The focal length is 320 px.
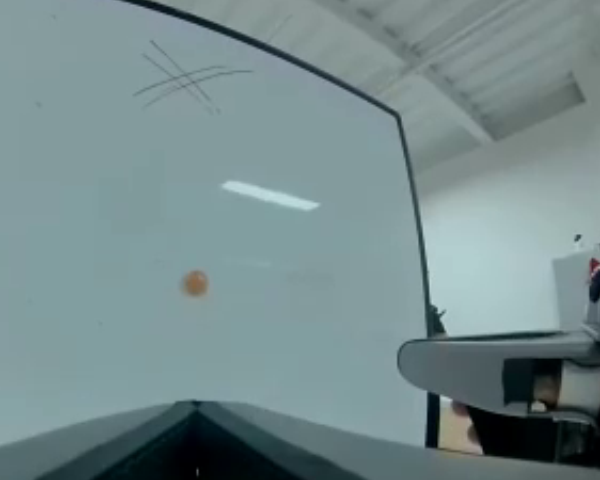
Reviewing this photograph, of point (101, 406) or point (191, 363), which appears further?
point (191, 363)

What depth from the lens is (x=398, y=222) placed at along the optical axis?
0.728 m

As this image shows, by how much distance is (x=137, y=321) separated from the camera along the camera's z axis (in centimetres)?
32.6

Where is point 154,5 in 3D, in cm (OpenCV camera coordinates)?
(-22.2, -41.6, 44.9)

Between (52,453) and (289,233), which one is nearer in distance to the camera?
(52,453)

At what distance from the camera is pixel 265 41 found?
206.7 centimetres

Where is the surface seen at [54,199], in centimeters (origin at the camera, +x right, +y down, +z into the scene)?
(-27.1, -5.0, 29.0)

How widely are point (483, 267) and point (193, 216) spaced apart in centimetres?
369.7

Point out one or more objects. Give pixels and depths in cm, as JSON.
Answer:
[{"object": "large freestanding whiteboard", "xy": [48, 240], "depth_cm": 27.7}]

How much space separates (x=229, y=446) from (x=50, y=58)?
49.7 cm

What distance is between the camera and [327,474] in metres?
0.067

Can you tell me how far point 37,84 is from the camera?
0.298m

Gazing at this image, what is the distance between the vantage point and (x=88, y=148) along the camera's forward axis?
1.082 feet

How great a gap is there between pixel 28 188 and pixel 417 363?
395 millimetres

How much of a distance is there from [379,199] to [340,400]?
40.4 centimetres

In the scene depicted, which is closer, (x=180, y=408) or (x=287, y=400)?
(x=180, y=408)

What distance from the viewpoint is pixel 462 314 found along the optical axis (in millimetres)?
3525

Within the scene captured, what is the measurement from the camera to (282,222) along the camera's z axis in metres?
0.507
